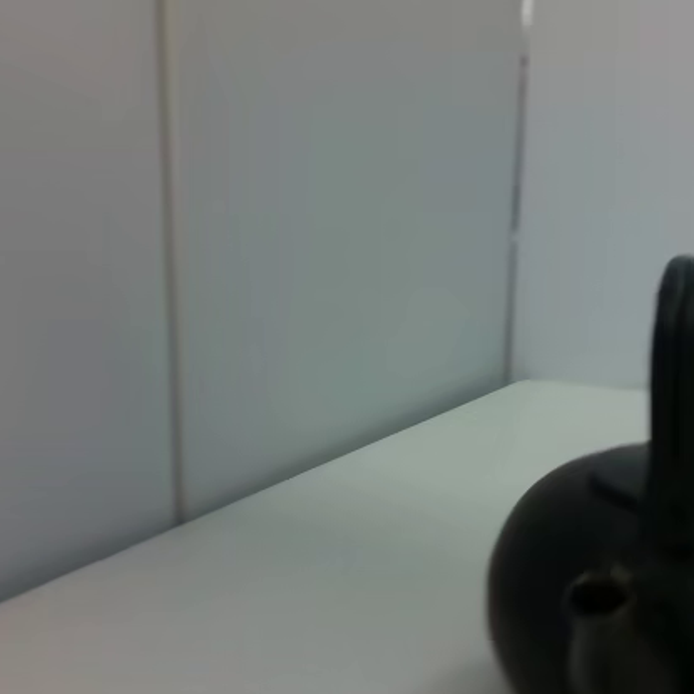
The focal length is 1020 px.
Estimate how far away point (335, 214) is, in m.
0.599
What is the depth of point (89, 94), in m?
0.445
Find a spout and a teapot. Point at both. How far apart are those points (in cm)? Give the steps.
Spout: pixel (626, 683), depth ≈ 25.2 cm
Teapot: pixel (671, 574), depth ≈ 27.6 cm
Difference across the image ≈ 3.0 cm
Depth difference = 27.6 - 25.2 = 2.4 cm
Straight-line distance = √(difference across the image² + depth difference²) = √(3.0² + 2.4²) = 3.8 cm
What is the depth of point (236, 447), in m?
0.562
